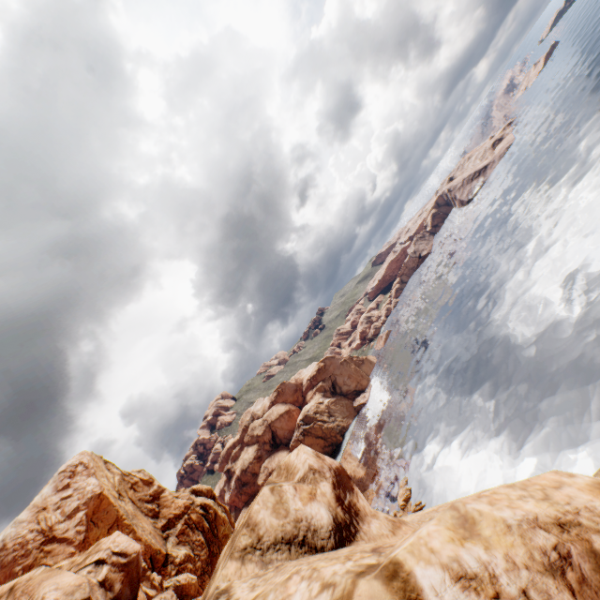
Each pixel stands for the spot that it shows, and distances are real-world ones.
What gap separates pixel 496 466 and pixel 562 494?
47204mm

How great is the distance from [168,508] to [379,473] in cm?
4359

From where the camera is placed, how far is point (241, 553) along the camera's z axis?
3172mm

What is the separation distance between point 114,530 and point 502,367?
56184 millimetres

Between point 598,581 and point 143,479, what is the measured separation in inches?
2067

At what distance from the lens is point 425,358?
257ft

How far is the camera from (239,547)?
3244 millimetres

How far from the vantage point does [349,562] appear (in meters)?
2.23

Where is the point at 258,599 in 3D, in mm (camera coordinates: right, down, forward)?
(-305, 2190, 2193)

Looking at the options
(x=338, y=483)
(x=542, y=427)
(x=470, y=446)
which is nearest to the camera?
(x=338, y=483)

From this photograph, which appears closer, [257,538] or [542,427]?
[257,538]

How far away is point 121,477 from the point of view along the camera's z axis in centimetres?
3916

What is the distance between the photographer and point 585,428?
101ft

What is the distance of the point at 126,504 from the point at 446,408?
52.2 meters

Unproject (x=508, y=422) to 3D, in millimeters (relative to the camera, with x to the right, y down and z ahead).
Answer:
(28073, 16465, 40375)

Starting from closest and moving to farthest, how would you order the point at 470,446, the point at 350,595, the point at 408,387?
the point at 350,595, the point at 470,446, the point at 408,387

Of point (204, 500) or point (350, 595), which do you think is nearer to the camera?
point (350, 595)

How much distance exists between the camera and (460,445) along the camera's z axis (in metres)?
46.3

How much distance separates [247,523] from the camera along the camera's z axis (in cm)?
350

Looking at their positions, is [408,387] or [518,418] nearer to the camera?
[518,418]

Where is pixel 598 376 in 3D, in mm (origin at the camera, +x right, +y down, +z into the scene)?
(32441, 8301, 32594)

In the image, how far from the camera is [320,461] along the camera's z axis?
4680 millimetres

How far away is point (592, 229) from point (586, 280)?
1154 centimetres
